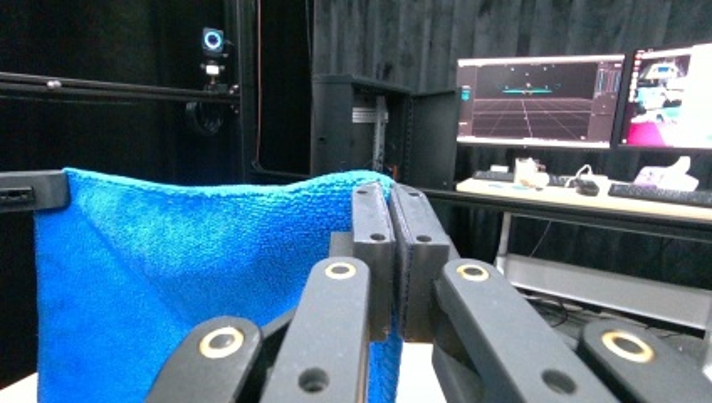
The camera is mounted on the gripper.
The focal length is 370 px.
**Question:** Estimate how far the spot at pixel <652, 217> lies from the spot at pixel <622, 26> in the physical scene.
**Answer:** That's roughly 1.17 m.

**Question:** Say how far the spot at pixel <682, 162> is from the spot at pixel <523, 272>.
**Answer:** Estimated: 0.69 m.

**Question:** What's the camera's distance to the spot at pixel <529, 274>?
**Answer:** 1.59 m or so.

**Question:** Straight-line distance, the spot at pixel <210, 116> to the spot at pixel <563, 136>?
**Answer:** About 1.42 m, straight-line.

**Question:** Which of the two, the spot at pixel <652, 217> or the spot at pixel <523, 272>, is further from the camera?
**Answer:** I think the spot at pixel <523, 272>.

